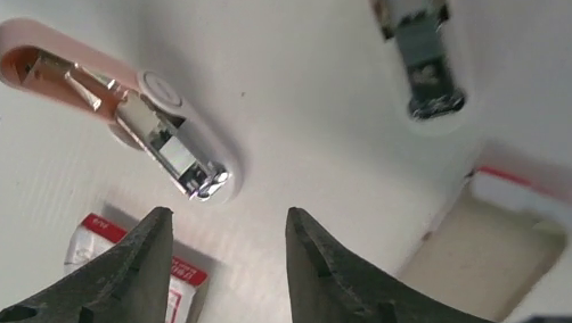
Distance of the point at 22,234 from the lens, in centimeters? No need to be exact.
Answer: 26 cm
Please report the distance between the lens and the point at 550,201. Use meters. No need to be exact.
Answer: 0.17 m
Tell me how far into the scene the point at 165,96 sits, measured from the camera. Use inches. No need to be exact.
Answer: 8 in
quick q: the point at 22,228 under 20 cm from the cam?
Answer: No
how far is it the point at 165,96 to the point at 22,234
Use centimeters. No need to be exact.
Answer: 13 cm
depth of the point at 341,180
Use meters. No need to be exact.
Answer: 0.20 m
